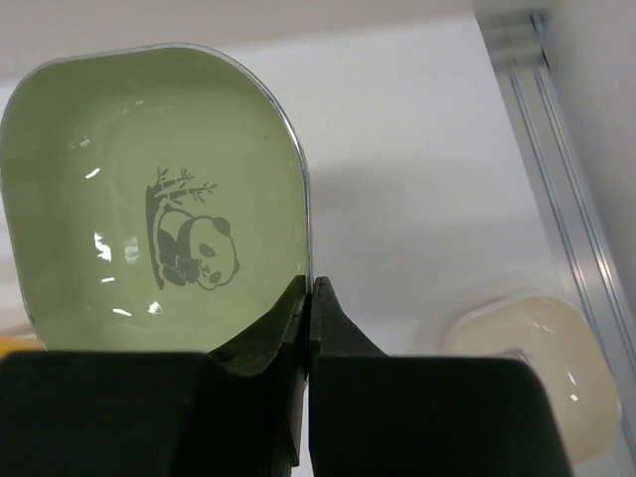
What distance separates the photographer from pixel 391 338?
14.47 inches

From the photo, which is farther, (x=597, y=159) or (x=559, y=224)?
(x=597, y=159)

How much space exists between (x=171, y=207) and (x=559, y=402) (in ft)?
1.263

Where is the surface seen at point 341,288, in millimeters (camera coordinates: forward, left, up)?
(375, -14, -51)

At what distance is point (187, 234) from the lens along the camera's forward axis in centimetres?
17.6

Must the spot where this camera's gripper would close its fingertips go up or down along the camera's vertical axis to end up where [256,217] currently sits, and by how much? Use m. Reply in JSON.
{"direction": "up", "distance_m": 0.027}

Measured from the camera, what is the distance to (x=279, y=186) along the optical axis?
6.58 inches

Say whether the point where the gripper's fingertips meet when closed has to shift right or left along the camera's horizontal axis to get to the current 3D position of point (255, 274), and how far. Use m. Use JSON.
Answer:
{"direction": "left", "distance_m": 0.026}

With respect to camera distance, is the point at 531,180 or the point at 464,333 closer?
the point at 464,333

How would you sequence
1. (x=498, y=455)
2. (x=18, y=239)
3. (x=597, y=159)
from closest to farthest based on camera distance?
(x=498, y=455), (x=18, y=239), (x=597, y=159)

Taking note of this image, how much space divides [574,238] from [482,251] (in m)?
0.111

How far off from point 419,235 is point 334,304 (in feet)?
0.967

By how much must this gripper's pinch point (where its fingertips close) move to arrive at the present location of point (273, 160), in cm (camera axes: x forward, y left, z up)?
(1.8, 1.7, 5.1)

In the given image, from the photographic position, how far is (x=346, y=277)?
1.237 ft

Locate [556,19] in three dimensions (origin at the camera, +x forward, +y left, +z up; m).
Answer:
(0.467, -0.279, 0.262)

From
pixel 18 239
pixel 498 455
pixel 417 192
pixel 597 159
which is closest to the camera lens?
pixel 498 455

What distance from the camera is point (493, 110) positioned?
1.391 feet

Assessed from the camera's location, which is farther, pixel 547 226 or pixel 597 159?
pixel 597 159

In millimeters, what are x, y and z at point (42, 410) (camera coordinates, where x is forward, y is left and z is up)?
(30, 23, -14)

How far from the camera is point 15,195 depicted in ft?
0.528

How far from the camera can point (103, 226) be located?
18.3 cm

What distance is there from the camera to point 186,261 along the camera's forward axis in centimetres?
17.8

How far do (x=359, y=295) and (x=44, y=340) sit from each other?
259mm

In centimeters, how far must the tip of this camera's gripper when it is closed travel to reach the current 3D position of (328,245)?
23.4

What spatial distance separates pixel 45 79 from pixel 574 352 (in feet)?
1.476

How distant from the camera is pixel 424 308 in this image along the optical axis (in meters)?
0.375

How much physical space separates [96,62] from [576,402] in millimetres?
451
